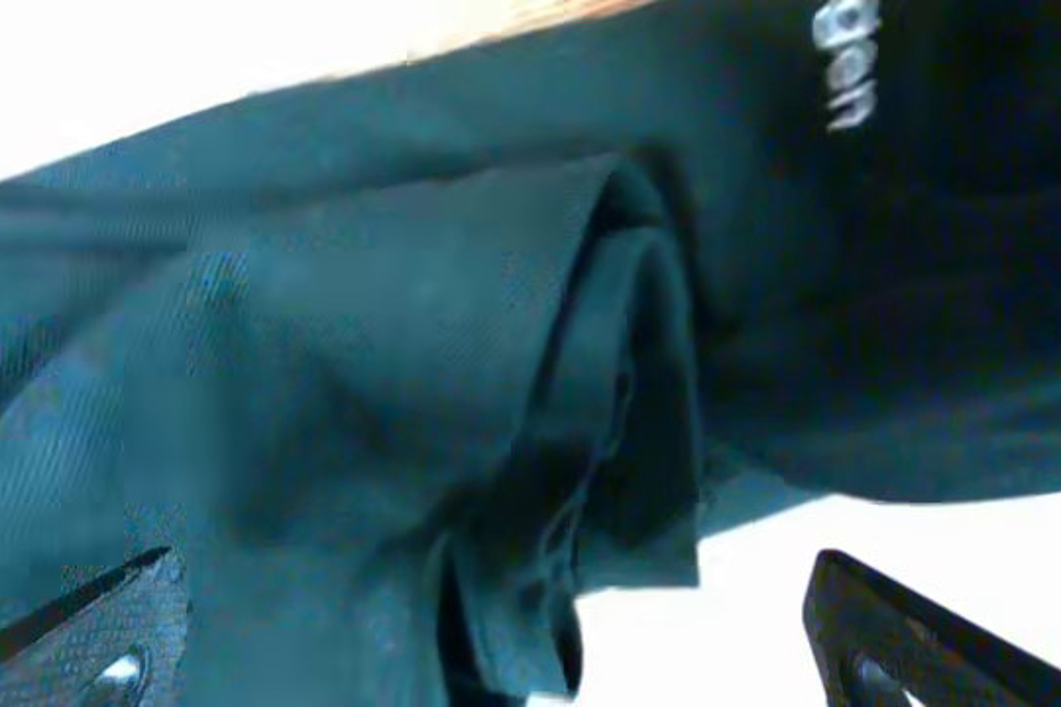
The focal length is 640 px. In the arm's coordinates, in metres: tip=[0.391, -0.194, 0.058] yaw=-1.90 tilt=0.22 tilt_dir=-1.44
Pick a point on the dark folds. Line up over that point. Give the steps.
Dark folds: at (460, 374)
Going straight down, the gripper lands at: (463, 458)
Offset right in the picture: about 0.000 m
Offset up in the picture: about 0.019 m
Picture right, in the arm's axes = (cos(yaw), sin(yaw)) = (cos(-1.90), sin(-1.90)) = (-0.323, -0.946)
Picture up, in the arm's axes = (-sin(yaw), cos(yaw)) = (0.946, -0.323)
Move = offset right * picture right + offset up * picture up = 0.000 * (-0.323, -0.946) + 0.019 * (0.946, -0.323) = (0.018, -0.006) m
Goal = tip + move = (0.391, -0.194) + (0.018, -0.006) = (0.409, -0.200) m
Length of the move = sqrt(0.018^2 + (-0.006)^2) = 0.019 m
Lined up before the move (within 0.02 m)? 0.019 < 0.02, so yes
